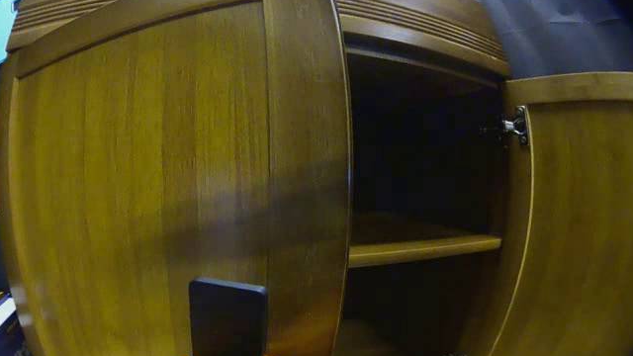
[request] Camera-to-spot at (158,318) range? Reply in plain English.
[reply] 15 cm, roughly.
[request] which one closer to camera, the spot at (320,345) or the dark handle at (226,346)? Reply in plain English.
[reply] The closer one is the dark handle at (226,346).
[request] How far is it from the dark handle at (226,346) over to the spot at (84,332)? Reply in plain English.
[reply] Around 15 cm.
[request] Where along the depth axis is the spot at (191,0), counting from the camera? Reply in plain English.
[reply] The camera is 15 cm from the spot at (191,0).
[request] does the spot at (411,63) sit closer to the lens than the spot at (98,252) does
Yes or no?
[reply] No
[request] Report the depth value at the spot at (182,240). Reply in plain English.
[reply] 15 cm or so.
